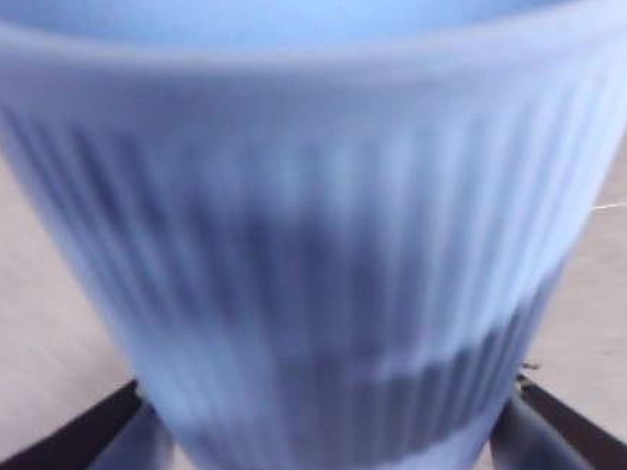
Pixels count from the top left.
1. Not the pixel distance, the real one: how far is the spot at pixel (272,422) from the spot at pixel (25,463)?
3cm
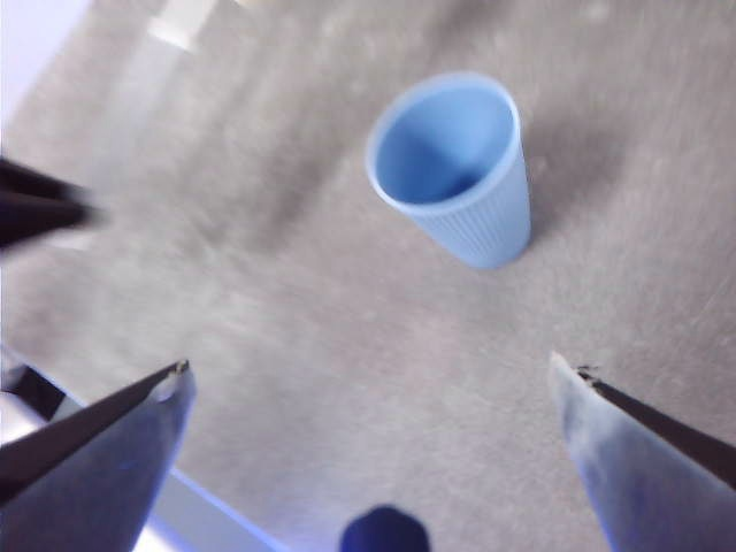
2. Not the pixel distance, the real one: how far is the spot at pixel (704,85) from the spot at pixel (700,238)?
11cm
